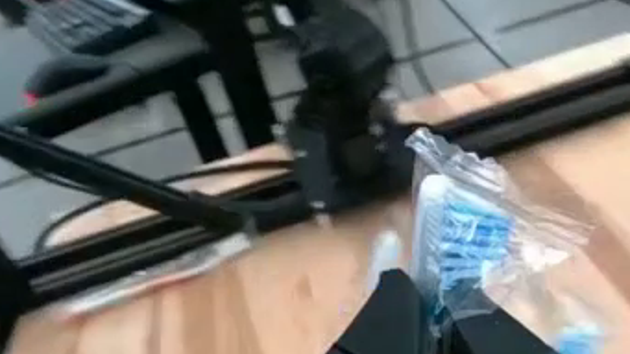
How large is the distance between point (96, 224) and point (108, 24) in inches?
19.34

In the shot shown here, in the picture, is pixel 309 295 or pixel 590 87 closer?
pixel 309 295

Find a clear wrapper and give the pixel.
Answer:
[459,238]

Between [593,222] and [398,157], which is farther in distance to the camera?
[398,157]

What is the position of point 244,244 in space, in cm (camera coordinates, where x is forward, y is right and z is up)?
(58.0, -6.6, -6.5)

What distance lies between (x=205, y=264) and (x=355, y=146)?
0.593 feet

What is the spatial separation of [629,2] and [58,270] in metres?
3.020

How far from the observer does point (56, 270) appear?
2.037 ft

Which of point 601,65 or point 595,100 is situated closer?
point 595,100

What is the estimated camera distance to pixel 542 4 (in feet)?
10.389

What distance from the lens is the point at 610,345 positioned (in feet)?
1.252

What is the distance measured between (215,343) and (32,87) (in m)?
0.598

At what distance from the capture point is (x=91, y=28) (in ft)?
3.459

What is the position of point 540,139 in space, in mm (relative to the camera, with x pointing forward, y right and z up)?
(605, 236, 39)

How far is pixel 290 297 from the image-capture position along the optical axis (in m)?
0.510

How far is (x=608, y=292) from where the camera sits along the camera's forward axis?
420mm

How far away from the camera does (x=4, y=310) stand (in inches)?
23.08

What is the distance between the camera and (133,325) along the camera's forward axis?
53.6 centimetres
